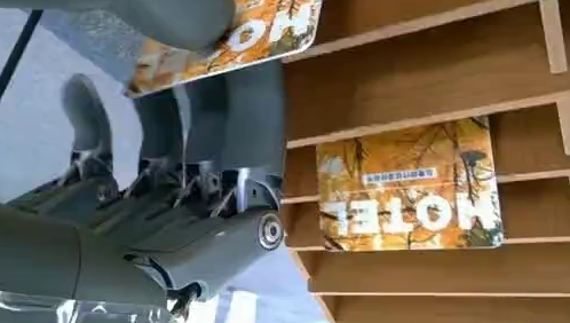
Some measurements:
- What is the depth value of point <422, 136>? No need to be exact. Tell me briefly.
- In camera coordinates, point <422, 136> has a depth of 0.15 m.
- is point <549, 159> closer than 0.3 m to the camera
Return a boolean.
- True
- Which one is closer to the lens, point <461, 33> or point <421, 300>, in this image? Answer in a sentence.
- Of point <461, 33> and point <421, 300>, the lower depth value goes to point <461, 33>.
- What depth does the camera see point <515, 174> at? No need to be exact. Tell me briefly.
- Along the camera's viewing axis, point <515, 174> is 0.14 m out.
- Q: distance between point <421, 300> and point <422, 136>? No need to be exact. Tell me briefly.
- distance from point <421, 300> to point <422, 136> is roughly 0.08 m
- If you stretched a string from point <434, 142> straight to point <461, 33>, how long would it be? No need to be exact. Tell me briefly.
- As the crow flies, point <434, 142> to point <461, 33> is 0.03 m.
